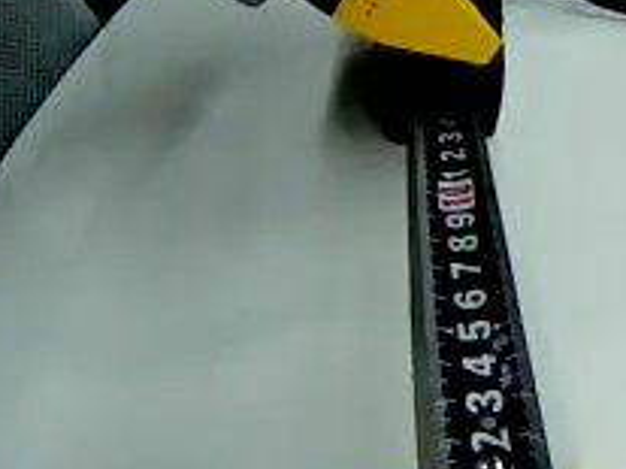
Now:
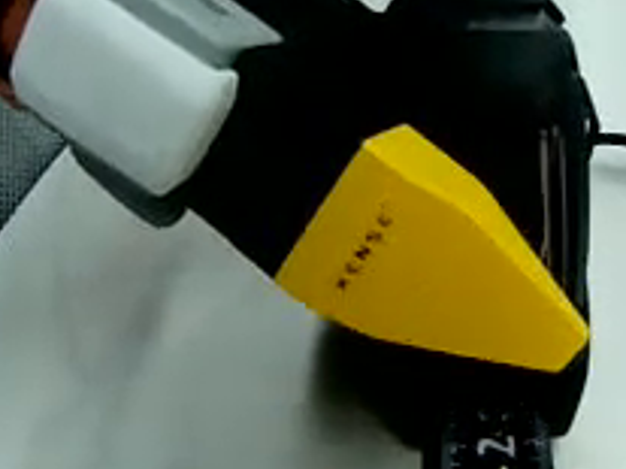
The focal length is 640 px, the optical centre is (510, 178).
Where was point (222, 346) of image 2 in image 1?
[254, 109]
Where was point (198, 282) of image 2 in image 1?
[232, 81]
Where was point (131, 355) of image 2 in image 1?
[185, 125]
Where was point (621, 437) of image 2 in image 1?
[527, 131]
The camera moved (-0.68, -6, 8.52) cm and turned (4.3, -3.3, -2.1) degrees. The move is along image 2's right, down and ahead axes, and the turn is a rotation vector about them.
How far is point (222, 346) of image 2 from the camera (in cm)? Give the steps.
Match in image 1: (254, 109)
Lens distortion: too large to triangulate
Depth by eye ≈ 16.3 cm
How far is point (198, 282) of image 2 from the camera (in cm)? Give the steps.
Match in image 1: (232, 81)
Lens distortion: too large to triangulate
Depth by eye ≈ 18.3 cm
